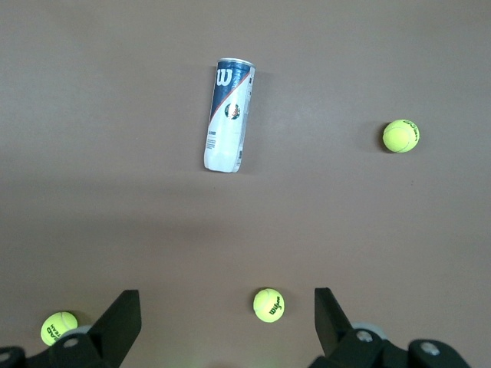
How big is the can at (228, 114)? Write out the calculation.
Actual span ≈ 20.7 cm
Endpoints: (220, 170), (237, 59)
Span in pixels = √((237 - 220)² + (170 - 59)²) = 112 px
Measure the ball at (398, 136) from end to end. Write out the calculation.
Actual span ≈ 6.7 cm
Endpoints: (383, 136), (419, 136)
Span in pixels = 419 - 383 = 36 px
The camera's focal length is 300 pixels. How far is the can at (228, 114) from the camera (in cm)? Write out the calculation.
Depth = focal length × actual span / span in pixels = 300 × 20.7 / 112 = 55.4 cm
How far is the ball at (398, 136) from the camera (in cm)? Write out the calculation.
Depth = focal length × actual span / span in pixels = 300 × 6.7 / 36 = 55.8 cm
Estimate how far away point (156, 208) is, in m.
0.64
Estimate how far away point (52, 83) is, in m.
0.60
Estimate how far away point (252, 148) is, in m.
0.63
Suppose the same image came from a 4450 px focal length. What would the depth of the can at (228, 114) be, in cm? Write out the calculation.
Depth = focal length × actual span / span in pixels = 4450 × 20.7 / 112 = 822.5 cm
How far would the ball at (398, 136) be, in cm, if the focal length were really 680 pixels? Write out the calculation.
Depth = focal length × actual span / span in pixels = 680 × 6.7 / 36 = 126.6 cm
